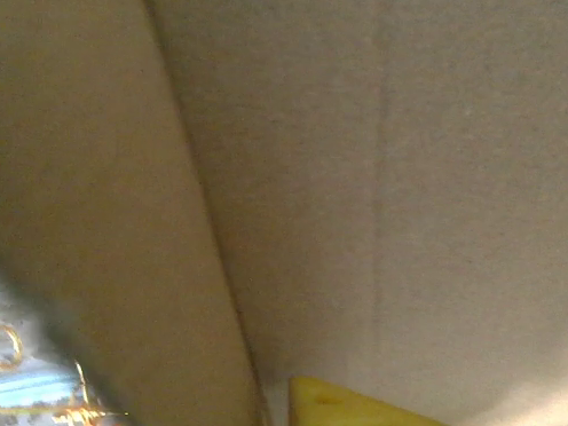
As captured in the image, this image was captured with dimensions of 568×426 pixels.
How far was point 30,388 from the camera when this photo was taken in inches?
31.72

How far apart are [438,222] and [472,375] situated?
6.0 cm

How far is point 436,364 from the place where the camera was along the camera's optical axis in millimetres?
131

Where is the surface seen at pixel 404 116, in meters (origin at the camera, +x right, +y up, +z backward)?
(0.024, 0.019, -0.092)

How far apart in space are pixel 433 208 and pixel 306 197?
32mm

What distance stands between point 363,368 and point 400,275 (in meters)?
0.03

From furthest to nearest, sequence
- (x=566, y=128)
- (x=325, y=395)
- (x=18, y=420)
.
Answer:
1. (x=18, y=420)
2. (x=566, y=128)
3. (x=325, y=395)

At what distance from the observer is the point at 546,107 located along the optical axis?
9.8cm

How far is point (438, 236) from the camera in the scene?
0.11 meters

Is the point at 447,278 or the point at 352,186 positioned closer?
the point at 352,186

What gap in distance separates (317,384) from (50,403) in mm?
887

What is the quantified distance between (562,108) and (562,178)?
0.02 m

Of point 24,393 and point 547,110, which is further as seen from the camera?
point 24,393

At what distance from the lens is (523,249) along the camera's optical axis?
0.388 ft

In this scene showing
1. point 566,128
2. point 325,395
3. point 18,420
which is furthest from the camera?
point 18,420

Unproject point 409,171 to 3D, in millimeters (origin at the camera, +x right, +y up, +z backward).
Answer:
(27, 9, -99)

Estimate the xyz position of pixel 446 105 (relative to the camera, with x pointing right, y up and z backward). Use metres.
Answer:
(0.033, 0.022, -0.093)

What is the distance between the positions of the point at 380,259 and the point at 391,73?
43mm

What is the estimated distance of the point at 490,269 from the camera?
0.391 feet

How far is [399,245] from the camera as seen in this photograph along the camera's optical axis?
0.11 m

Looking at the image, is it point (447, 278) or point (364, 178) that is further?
point (447, 278)

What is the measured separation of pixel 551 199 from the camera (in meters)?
0.11

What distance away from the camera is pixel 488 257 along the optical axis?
117 millimetres
